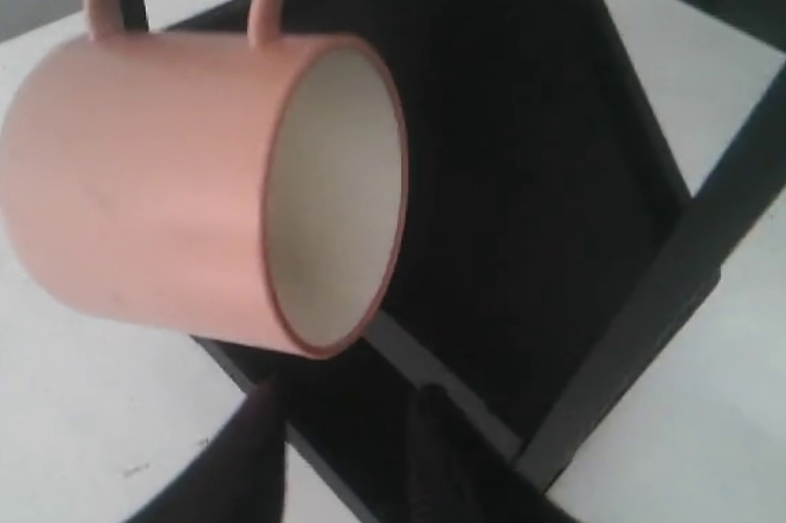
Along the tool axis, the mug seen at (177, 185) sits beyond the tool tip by 2.1 inches.
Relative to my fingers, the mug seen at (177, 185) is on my left.
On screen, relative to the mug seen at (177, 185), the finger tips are lower.
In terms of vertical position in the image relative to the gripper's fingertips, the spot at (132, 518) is further down.
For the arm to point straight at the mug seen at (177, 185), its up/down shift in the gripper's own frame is 1.2 inches up.
